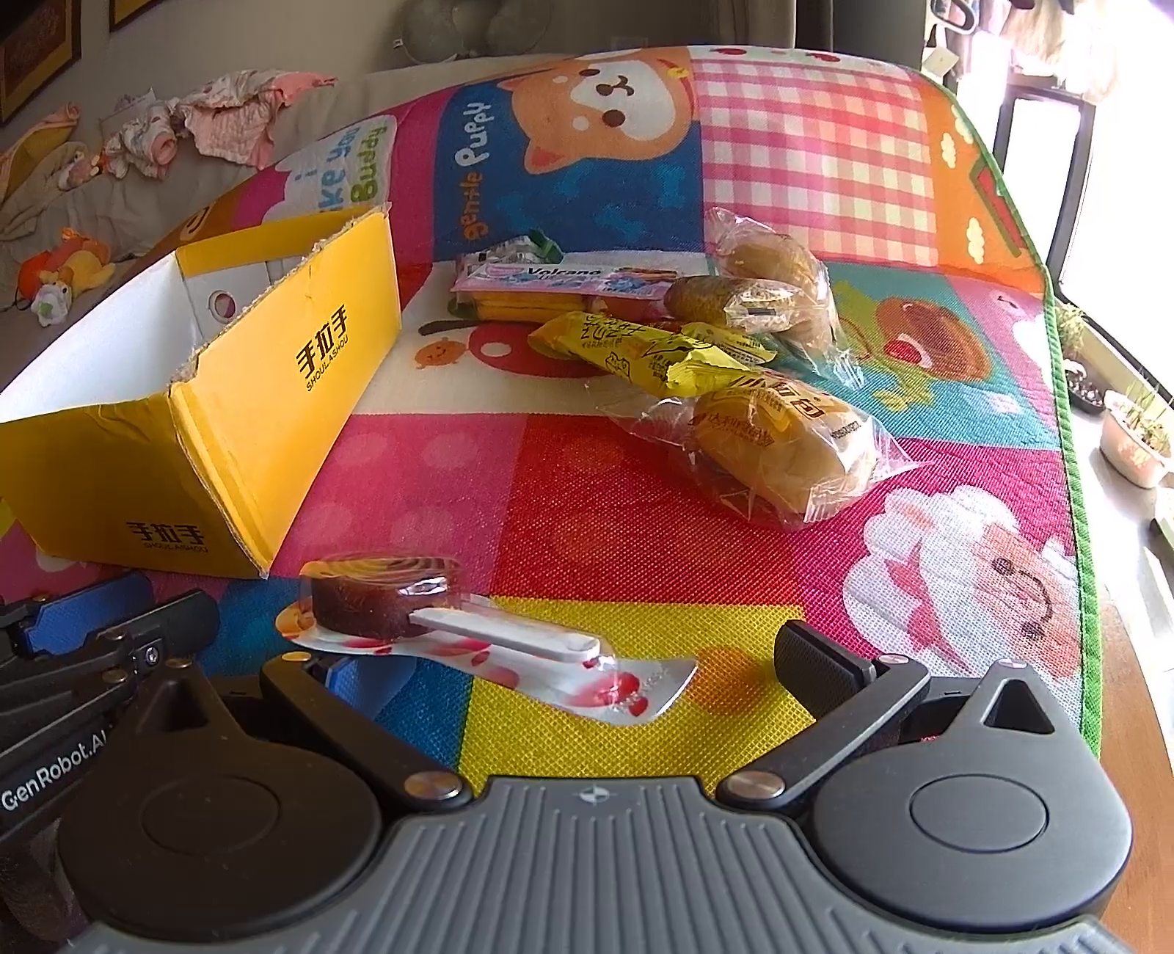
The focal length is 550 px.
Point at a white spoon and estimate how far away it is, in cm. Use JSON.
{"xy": [456, 624], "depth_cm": 11.2}
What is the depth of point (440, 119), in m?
0.35
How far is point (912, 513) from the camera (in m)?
0.19
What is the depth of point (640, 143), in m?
0.34
